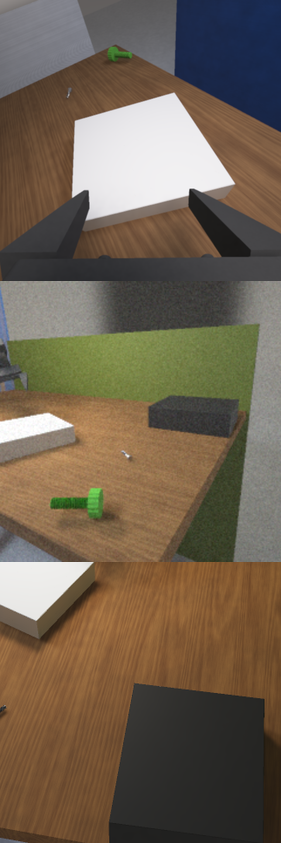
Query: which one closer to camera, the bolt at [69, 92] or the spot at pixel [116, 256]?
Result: the spot at pixel [116, 256]
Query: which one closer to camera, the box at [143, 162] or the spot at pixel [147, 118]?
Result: the box at [143, 162]
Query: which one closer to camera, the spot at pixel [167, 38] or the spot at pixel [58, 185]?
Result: the spot at pixel [58, 185]
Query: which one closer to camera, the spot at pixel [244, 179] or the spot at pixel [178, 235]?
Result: the spot at pixel [178, 235]
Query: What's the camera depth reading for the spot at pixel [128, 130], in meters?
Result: about 0.248 metres
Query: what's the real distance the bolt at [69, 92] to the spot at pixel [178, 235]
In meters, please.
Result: about 0.390 metres
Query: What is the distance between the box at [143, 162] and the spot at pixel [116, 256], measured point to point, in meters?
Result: about 0.113 metres
